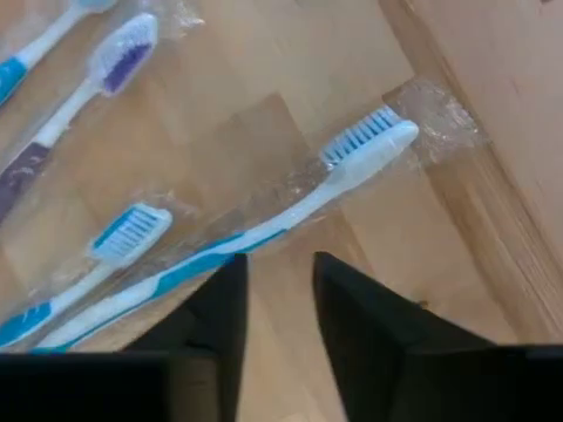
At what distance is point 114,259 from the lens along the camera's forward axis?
14.5 cm

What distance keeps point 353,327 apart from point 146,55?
0.116m

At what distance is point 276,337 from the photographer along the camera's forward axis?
14.7 cm

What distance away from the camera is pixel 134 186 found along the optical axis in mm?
145

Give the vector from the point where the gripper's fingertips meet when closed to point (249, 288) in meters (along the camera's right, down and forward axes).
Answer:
(-0.014, 0.012, 0.035)

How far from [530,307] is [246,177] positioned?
4.28 inches

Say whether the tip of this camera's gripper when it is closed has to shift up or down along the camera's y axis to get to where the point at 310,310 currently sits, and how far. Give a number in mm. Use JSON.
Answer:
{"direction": "down", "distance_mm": 20}

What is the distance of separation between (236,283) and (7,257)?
0.126 m

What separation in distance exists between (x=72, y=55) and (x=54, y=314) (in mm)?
104

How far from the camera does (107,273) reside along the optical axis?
0.148m

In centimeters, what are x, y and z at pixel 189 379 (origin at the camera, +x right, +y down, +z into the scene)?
(-1.0, 1.8, 4.1)

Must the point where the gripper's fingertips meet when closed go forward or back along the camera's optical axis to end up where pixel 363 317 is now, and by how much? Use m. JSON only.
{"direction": "back", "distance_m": 0.034}

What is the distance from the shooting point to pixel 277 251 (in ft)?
0.470

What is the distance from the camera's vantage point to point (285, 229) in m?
0.136

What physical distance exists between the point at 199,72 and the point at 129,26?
2.9 cm

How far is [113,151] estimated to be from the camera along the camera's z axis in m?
0.144

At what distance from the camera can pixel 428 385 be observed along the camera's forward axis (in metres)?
0.056

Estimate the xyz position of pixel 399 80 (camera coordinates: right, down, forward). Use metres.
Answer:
(0.040, -0.045, 0.133)

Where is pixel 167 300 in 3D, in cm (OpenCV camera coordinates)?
(-4.5, 3.5, 14.7)

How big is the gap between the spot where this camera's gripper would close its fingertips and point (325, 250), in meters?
0.035

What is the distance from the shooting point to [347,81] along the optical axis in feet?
0.442

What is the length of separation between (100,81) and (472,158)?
13.5 cm
